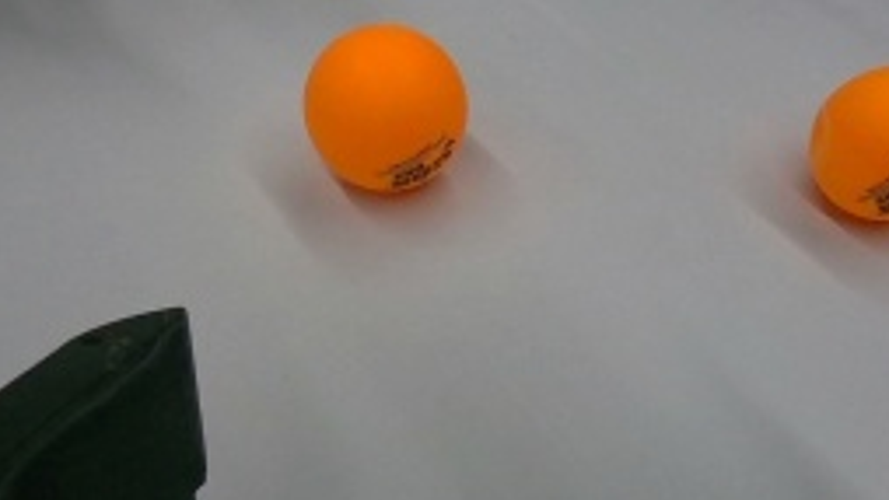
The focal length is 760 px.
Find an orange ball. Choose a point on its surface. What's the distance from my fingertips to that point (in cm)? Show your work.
Where the fingertips would meet: pixel (562, 333), depth: about 11.2 cm
Orange ball: pixel (383, 92), depth: about 17.3 cm
Forward = object depth - fingertip depth = 17.3 - 11.2 = 6.1 cm
Right of the fingertips: about -3.6 cm
Down from the fingertips: about -5.1 cm
Straight-line distance = sqrt(forward^2 + right^2 + down^2) = sqrt(6.1^2 + (-3.6)^2 + (-5.1)^2) = 8.7 cm
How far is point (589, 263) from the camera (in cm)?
19.1
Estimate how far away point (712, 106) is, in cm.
23.7
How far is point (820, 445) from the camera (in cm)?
16.3
